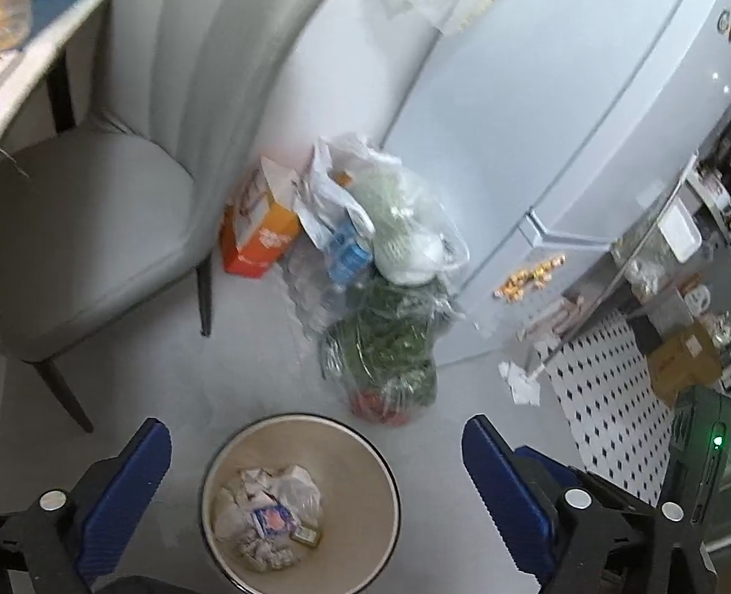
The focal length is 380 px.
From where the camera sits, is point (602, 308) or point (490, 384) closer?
point (490, 384)

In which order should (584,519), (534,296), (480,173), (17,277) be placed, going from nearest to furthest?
(584,519) → (17,277) → (480,173) → (534,296)

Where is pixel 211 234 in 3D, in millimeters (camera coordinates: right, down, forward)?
(-226, -96, 530)

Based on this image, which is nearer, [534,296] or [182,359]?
[182,359]

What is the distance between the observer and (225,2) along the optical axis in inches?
16.68

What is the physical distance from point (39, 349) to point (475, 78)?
36.35 inches

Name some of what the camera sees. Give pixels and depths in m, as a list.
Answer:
- round beige bin (380, 480): 0.457 m
- orange carton (258, 234): 0.916 m
- fridge (563, 103): 0.563 m
- grey chair (115, 216): 0.470 m

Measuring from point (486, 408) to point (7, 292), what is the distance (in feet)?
4.038

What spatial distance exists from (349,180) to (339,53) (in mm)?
319

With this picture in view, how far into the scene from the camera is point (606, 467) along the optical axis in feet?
4.062

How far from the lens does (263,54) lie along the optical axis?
34.0cm

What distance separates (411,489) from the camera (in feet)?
2.916

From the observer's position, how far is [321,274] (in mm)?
913

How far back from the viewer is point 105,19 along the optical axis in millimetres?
429

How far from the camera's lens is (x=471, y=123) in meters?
0.754

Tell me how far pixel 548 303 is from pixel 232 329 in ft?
3.030

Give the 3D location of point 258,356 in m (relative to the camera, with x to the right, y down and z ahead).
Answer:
(-0.265, 0.149, 0.921)

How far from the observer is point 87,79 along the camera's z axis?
0.520 meters
